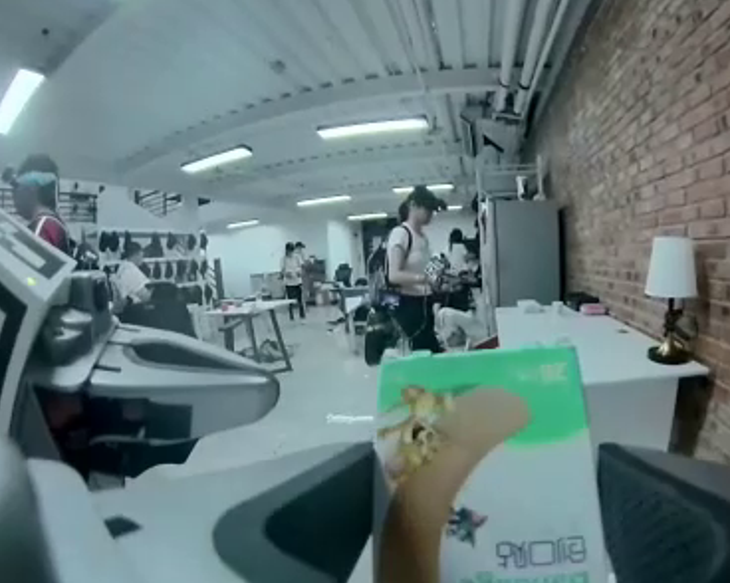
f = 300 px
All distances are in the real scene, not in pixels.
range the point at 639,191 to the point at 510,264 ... 48.7 inches.
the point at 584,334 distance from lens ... 38.7 inches.
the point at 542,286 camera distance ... 77.5 inches.
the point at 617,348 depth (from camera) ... 30.2 inches.
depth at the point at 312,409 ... 97.4 inches.
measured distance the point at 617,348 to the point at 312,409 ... 89.8 inches.
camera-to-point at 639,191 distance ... 32.3 inches.
